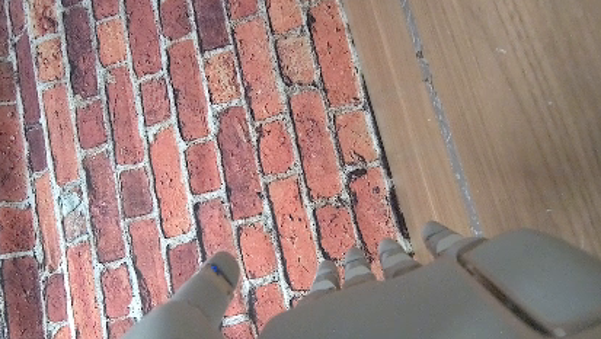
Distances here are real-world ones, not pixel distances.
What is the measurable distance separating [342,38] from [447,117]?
37.6cm

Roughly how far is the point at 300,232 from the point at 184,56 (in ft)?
1.240

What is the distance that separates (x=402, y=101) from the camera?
1.255 feet

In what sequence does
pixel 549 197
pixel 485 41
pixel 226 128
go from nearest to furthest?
pixel 549 197, pixel 485 41, pixel 226 128

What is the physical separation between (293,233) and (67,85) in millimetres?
532

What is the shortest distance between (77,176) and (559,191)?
2.396 ft

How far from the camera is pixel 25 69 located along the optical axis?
0.701m

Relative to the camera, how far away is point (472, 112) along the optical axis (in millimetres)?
229

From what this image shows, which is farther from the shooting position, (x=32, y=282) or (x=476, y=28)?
(x=32, y=282)

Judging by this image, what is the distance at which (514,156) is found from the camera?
0.621ft

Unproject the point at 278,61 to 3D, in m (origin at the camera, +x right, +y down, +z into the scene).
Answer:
(-0.039, -0.176, 0.607)

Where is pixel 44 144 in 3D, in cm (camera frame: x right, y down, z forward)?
(-51.2, -4.2, 66.3)

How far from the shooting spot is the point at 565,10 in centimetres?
13.5

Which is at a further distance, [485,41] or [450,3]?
[450,3]

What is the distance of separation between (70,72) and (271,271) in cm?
54.6

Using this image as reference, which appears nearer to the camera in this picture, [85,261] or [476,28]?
[476,28]

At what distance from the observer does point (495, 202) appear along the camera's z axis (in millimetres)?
223

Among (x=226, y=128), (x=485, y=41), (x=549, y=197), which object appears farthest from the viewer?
(x=226, y=128)

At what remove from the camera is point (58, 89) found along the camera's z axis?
0.672 m

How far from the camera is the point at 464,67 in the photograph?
8.87 inches

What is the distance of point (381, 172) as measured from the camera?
1.802 feet

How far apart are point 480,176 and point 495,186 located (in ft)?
0.057

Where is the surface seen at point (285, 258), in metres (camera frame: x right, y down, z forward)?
(-0.024, 0.140, 0.539)
